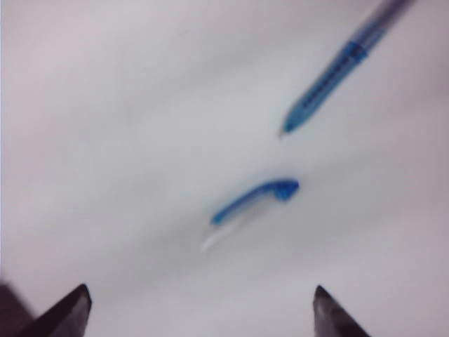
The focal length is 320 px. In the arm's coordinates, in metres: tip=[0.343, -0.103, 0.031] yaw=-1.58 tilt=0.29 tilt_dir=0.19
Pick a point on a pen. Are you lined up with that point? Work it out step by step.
Pen: pixel (372, 31)
Spot straight below the gripper: (221, 208)
Gap right in the image ≈ 0.066 m
Gap up in the image ≈ 0.088 m
Image right, in the arm's axes = (cos(yaw), sin(yaw)) = (cos(-1.58), sin(-1.58)) = (-0.009, -1.000)
Image up, in the arm's axes = (-sin(yaw), cos(yaw)) = (1.000, -0.009)
Move = gap right · image right + gap up · image up = 0.066 · (-0.009, -1.000) + 0.088 · (1.000, -0.009) = (0.087, -0.067) m
Goal = tip + move = (0.343, -0.103) + (0.087, -0.067) = (0.430, -0.170) m
Distance to move = √(0.087² + (-0.067)²) = 0.110 m
Lined up (within 0.02 m)? 0.110 ≥ 0.02, so no
